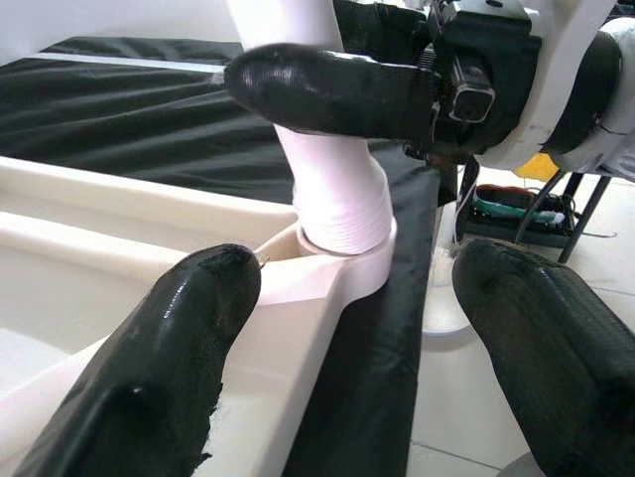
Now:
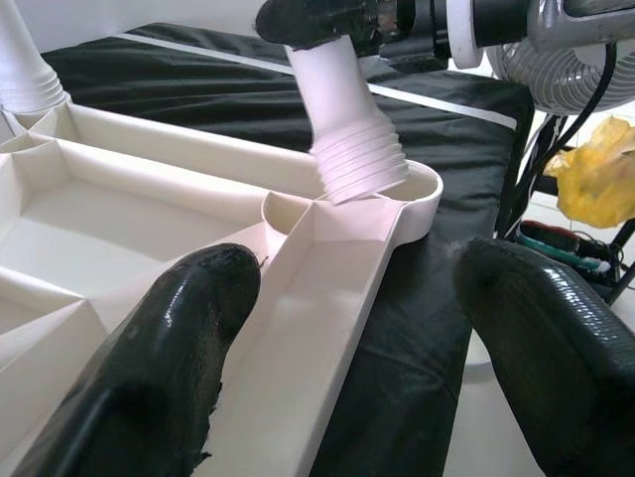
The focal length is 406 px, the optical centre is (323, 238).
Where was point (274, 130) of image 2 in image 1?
[207, 132]
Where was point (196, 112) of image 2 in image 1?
[124, 125]
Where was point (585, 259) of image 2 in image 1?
[541, 213]
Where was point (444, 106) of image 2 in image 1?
hidden
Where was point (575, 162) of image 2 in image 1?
hidden
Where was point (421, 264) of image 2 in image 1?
hidden
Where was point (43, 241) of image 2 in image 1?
out of view
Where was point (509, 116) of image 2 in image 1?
hidden
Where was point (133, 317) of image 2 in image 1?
on the gripper
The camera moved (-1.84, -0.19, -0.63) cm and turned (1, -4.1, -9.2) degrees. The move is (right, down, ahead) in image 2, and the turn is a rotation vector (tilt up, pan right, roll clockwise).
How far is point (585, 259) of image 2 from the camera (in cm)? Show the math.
Match in image 1: (541, 213)
Lens distortion: small
With the camera's turn undone = (541, 213) rotated by (-1, 4.1, 9.2) degrees = (581, 258)
Shift in x = 581 - 585 = -4 px, too small to triangulate
Depth by eye: about 112.9 cm
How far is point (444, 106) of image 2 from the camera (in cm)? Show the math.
Match in image 1: hidden, so can't triangulate
Depth by eye: about 48.9 cm
